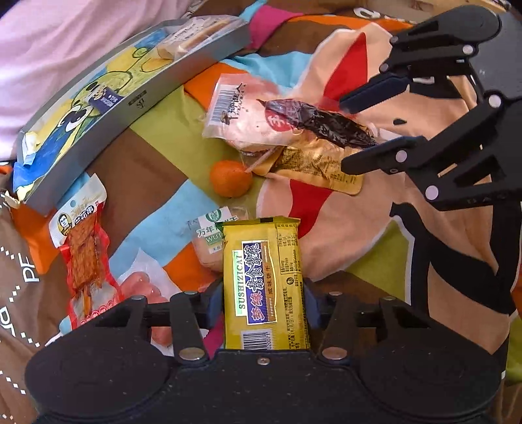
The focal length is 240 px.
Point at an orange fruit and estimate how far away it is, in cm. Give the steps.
Location: (230, 178)
Endpoints: (209, 179), (253, 179)
Size in the image = 253 − 209 = 44 px
Real size ≈ 3.8 cm
Depth = focal length × real size ÷ size in the image = 240 × 3.8 ÷ 44 = 20.7 cm
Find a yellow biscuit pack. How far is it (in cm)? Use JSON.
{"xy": [266, 284], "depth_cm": 13.7}
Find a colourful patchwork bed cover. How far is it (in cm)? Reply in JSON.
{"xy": [156, 137], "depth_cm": 21.8}
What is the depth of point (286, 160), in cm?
21.1
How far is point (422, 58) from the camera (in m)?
0.095
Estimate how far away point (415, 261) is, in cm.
14.4
